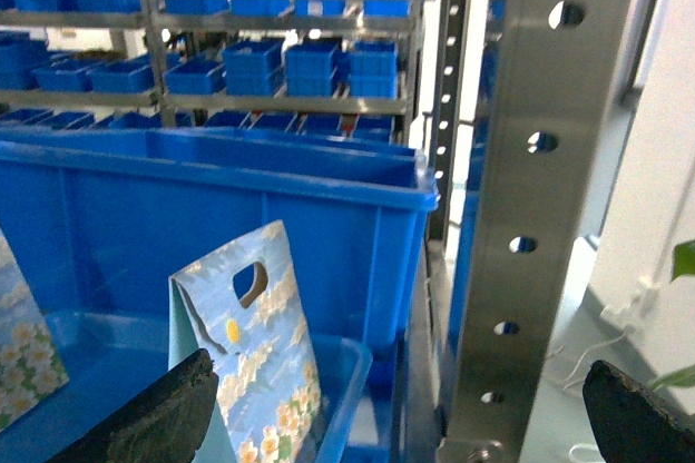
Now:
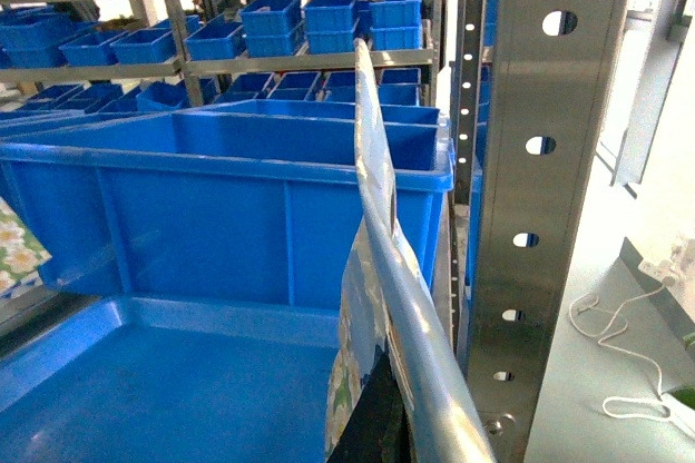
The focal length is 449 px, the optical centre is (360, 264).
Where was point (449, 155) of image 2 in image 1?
[430, 180]
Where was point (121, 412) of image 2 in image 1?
[60, 435]
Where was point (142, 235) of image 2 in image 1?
[103, 243]
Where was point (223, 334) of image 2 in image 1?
hidden
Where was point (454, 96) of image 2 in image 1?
[431, 135]
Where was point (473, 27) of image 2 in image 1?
[451, 71]
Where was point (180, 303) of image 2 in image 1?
[139, 319]
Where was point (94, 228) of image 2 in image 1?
[49, 234]
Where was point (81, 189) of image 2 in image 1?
[40, 191]
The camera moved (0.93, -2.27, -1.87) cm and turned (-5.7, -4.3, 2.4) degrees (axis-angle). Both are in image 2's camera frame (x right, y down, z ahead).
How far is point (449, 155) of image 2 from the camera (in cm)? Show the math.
Same point in image 1: (430, 180)
Lens distortion: small
Corrected for the turn = (430, 180) rotated by (5.7, 4.3, -2.4) degrees = (462, 127)
Parallax in y = 127 − 155 = -28 px
Pixels from centre = 127 − 264 = -137 px
Depth = (focal length × move down − pixels from centre × move ahead) ÷ parallax = (449 × (-2.27) − (-137) × (-1.87)) ÷ (-28) = (-1019.23 − 256.19) ÷ (-28) = -1275.42 ÷ (-28) = 45.6 cm
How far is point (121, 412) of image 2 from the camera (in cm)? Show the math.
Same point in image 1: (60, 435)
Lens distortion: small
Corrected for the turn = (60, 435) rotated by (5.7, 4.3, -2.4) degrees = (121, 390)
Parallax in y = 390 − 412 = -22 px
Pixels from centre = 390 − 264 = 126 px
Depth = (focal length × move down − pixels from centre × move ahead) ÷ parallax = (449 × (-2.27) − 126 × (-1.87)) ÷ (-22) = (-1019.23 − (-235.62)) ÷ (-22) = -783.61 ÷ (-22) = 35.6 cm
